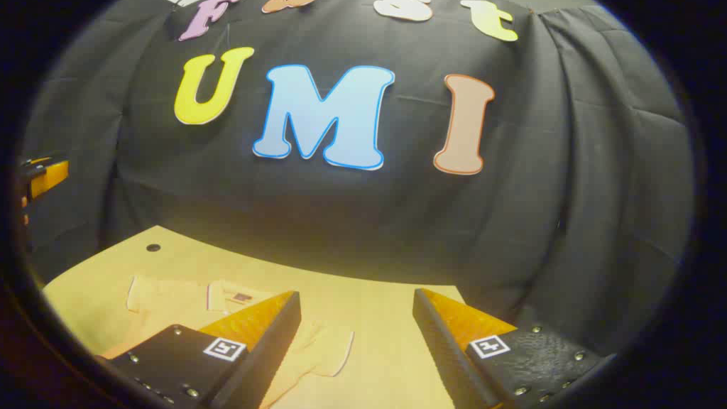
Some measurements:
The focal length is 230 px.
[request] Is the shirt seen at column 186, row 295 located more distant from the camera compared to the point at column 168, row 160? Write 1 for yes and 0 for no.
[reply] 0
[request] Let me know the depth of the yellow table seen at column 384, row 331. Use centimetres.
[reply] The depth is 43.1 centimeters.
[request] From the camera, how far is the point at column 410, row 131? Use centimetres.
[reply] It's about 57.7 centimeters away.
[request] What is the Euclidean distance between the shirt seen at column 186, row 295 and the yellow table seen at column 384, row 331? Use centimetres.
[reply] Just about 46.8 centimeters.
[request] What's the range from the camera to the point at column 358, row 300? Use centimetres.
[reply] Close to 54.1 centimeters.
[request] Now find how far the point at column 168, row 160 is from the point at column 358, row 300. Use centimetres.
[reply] roughly 81.3 centimeters
